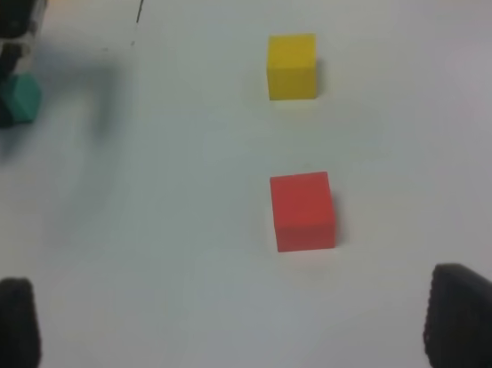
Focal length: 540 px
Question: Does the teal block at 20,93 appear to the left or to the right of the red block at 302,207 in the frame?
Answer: Left.

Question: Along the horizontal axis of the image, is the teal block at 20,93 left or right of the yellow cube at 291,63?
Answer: Left.

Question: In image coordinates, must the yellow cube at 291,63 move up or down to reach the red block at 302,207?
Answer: Down.

